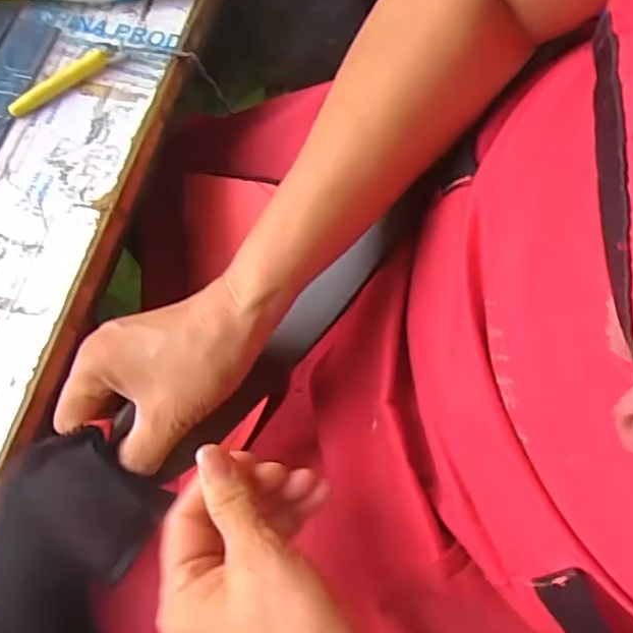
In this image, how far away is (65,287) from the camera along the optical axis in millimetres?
384

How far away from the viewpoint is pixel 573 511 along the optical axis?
274 mm

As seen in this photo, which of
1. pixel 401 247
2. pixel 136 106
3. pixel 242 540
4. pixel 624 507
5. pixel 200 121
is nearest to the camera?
pixel 624 507

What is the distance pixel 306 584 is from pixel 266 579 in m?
0.017

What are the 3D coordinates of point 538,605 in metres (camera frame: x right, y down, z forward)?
(0.105, 0.136, 0.302)

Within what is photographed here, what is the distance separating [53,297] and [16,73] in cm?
17.2

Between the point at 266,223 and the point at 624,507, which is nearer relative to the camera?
the point at 624,507

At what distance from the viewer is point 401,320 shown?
0.356 m

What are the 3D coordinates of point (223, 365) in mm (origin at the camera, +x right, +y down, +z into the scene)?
(-47, 25, 318)

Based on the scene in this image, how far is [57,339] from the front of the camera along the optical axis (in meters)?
0.377

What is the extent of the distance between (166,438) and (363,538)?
0.127 metres

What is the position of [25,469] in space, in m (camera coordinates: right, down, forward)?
(-0.151, 0.080, 0.333)

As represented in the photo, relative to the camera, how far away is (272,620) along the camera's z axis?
0.846 ft

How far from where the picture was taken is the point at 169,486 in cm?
34.8

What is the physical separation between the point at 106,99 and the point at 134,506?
0.874 ft

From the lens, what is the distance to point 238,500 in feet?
0.955

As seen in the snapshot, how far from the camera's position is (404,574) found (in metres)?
0.333

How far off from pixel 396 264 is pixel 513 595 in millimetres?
184

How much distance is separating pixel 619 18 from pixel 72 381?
0.283 metres

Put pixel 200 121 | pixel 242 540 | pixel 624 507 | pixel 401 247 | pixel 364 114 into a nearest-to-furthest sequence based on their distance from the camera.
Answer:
1. pixel 624 507
2. pixel 242 540
3. pixel 364 114
4. pixel 401 247
5. pixel 200 121

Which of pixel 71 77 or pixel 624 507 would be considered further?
pixel 71 77

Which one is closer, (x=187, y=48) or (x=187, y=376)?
(x=187, y=376)

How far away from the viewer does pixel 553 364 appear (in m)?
0.262
